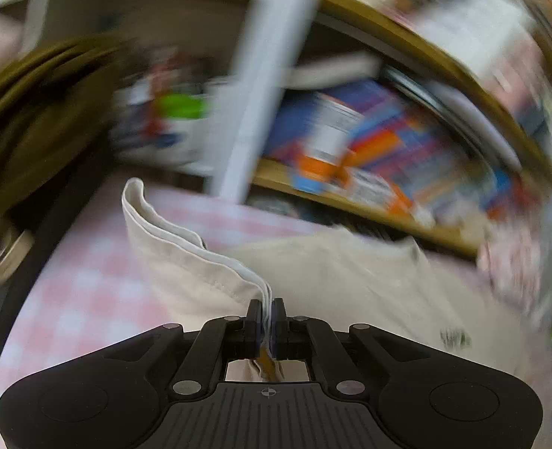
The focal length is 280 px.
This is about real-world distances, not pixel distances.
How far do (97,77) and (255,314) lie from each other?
0.253 meters

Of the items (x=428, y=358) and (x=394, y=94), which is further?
(x=394, y=94)

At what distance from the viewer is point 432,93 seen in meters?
0.368

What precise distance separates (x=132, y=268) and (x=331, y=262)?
9.12 inches

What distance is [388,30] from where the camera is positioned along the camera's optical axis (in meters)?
0.295

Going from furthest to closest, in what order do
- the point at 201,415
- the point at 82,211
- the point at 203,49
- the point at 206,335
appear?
the point at 203,49 → the point at 82,211 → the point at 206,335 → the point at 201,415

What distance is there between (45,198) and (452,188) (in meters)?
0.698

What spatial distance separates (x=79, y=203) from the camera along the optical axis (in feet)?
0.908

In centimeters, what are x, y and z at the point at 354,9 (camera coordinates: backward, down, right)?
(-27.5, -28.5, 10.5)

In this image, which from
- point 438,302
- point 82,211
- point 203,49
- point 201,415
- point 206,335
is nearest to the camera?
point 201,415

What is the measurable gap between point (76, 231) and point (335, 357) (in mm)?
303

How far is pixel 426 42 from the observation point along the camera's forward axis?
29.0cm

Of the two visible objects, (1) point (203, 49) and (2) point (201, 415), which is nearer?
(2) point (201, 415)

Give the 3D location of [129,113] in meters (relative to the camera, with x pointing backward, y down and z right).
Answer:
(-0.395, -0.190, -0.246)

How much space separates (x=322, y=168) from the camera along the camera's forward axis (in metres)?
0.410

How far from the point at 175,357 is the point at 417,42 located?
0.444m

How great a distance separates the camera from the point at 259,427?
45 millimetres

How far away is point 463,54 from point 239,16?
0.449 meters

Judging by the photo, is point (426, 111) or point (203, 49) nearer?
point (426, 111)

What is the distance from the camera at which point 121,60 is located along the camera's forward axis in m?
0.208

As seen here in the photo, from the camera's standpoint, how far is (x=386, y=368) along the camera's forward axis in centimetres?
6.3

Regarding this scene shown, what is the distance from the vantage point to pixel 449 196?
52.1 centimetres

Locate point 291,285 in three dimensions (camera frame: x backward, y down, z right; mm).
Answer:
(-293, 66, 17)
